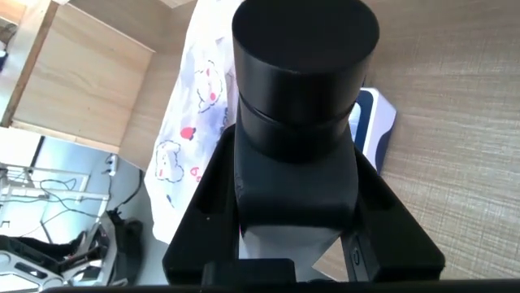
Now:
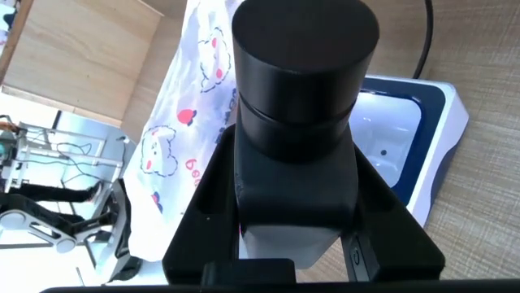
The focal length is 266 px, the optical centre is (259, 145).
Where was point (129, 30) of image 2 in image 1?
[125, 66]
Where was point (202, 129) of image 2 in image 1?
[202, 143]
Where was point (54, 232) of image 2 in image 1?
[40, 272]
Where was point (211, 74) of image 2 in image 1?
[206, 97]
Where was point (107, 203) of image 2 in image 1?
[95, 237]
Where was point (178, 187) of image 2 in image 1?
[185, 191]
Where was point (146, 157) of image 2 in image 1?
[159, 166]
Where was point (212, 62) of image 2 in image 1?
[207, 87]
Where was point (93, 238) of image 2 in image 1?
[81, 275]
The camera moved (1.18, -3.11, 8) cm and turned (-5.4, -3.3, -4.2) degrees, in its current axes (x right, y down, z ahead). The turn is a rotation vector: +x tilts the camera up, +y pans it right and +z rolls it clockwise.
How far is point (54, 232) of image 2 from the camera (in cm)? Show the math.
Match in image 1: (40, 272)
Lens distortion: small
Without the rotation = (40, 272) rotated by (5.4, 3.3, 4.2) degrees = (65, 223)
Disparity in x = 65 - 54 = 11 px
Pixels from centre = 65 - 259 = -194 px
Depth = (focal length · move right - pixels from centre · move ahead) / disparity = (266 · 1.18 - (-194) · 8) / 11 = (313.88 - (-1552)) / 11 = 1865.88 / 11 = 169.6 cm
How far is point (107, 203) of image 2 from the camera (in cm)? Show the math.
Match in image 1: (95, 237)
Lens distortion: small
Without the rotation = (95, 237) rotated by (5.4, 3.3, 4.2) degrees = (114, 196)
Disparity in x = 114 - 107 = 7 px, too small to triangulate
Depth by eye ≈ 209.9 cm
